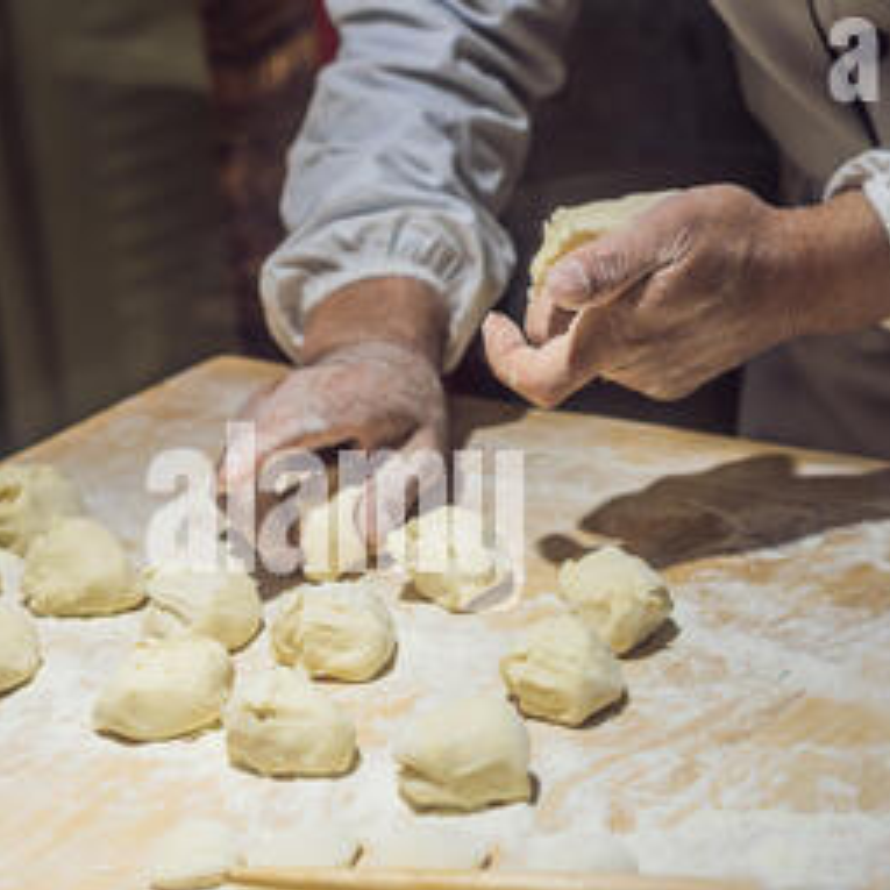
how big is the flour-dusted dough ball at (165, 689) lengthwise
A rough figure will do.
5 cm
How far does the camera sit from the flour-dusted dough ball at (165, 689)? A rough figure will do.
84 cm
